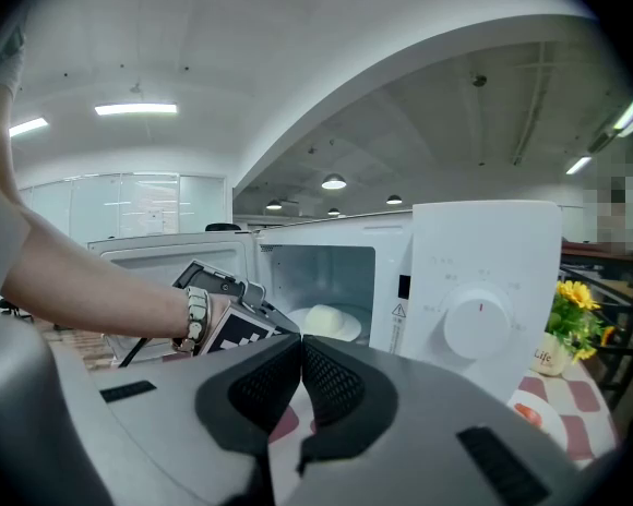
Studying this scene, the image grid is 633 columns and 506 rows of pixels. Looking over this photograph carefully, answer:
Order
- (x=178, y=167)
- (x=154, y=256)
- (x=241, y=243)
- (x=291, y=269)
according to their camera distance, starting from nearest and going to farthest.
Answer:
(x=154, y=256) < (x=241, y=243) < (x=291, y=269) < (x=178, y=167)

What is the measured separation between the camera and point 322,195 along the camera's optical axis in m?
6.335

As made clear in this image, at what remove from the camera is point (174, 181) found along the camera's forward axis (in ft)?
7.611

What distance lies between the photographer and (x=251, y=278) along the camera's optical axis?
0.361 metres

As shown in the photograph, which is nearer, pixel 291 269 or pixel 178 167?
pixel 291 269

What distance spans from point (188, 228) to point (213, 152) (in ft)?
5.300

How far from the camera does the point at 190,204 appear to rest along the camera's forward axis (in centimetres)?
258.8

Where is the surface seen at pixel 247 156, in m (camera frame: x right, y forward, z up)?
(-1.171, 2.482, 1.680)

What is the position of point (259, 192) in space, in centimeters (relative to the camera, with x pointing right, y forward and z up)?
(-204.6, 557.0, 220.6)

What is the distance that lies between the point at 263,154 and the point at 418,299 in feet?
7.942

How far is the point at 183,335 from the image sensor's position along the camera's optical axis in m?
0.113

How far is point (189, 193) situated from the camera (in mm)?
2547

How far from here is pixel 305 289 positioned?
1.611ft

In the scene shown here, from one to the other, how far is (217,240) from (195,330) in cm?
23.6

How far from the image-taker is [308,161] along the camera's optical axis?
4.134 meters

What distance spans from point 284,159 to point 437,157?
168.57 inches

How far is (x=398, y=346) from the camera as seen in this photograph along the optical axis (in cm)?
14.9

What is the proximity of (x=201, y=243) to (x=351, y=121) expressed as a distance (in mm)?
3754

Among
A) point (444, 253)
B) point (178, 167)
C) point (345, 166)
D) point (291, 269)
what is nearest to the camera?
point (444, 253)

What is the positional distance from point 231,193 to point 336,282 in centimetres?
340.7

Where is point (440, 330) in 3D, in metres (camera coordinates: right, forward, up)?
(0.083, 0.090, -0.051)

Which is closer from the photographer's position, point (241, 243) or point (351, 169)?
point (241, 243)

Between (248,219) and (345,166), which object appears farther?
(248,219)
